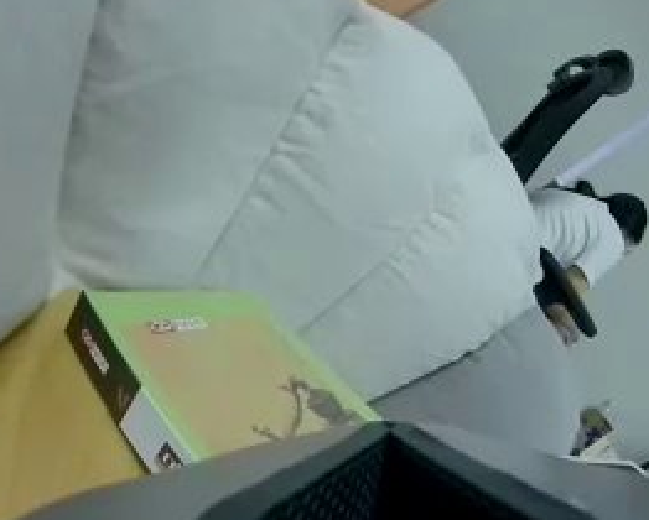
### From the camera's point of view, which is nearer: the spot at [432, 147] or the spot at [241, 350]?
The spot at [241, 350]

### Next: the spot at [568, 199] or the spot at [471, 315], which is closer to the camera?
The spot at [471, 315]

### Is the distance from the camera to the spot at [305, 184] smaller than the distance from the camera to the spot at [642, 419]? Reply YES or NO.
YES

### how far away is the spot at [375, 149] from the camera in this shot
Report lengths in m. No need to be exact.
0.31 m

